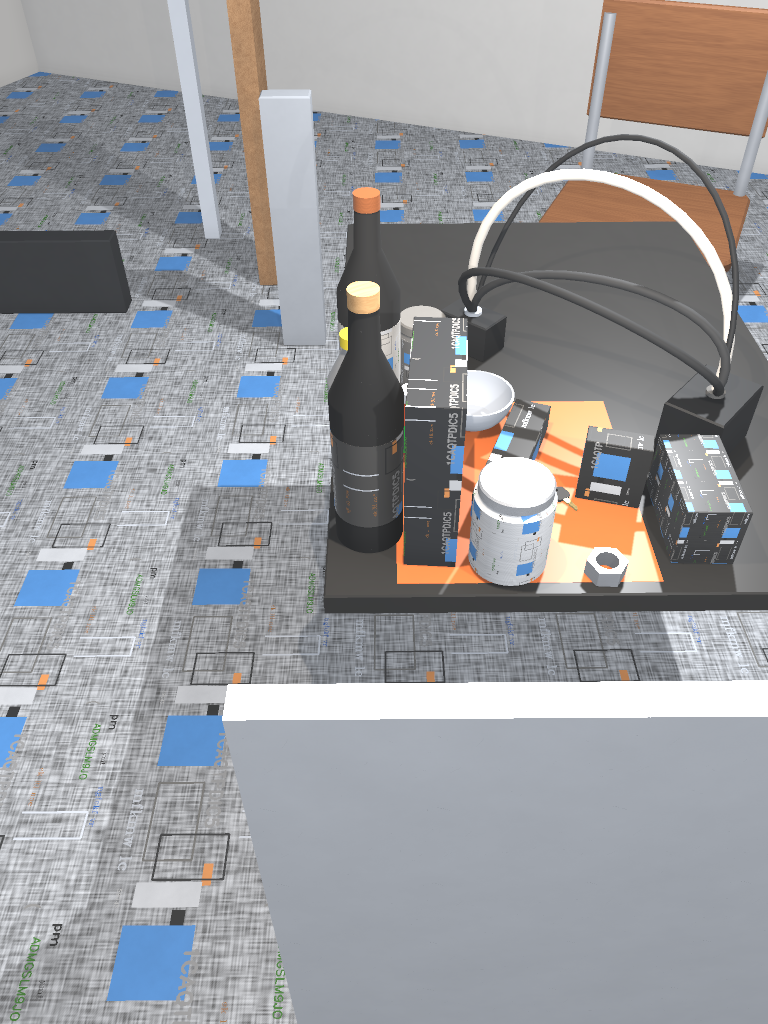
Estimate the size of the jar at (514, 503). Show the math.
Actual size: about 13.4 cm
Endpoints: (500, 584), (522, 458)
Apparent size = sqrt((522 - 500)^2 + (584 - 458)^2) = 128 px
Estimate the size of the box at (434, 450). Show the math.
Actual size: about 26.4 cm
Endpoints: (433, 565), (437, 317)
Apparent size = sqrt((437 - 433)^2 + (565 - 317)^2) = 248 px
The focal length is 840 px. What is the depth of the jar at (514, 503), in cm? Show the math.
Depth = focal length * actual size / apparent size = 840 * 13.4 / 128 = 87.9 cm
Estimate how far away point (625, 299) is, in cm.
133.7
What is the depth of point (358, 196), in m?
0.90
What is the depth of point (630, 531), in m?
0.95
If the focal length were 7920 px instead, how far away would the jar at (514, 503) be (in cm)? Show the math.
Depth = focal length * actual size / apparent size = 7920 * 13.4 / 128 = 829.1 cm
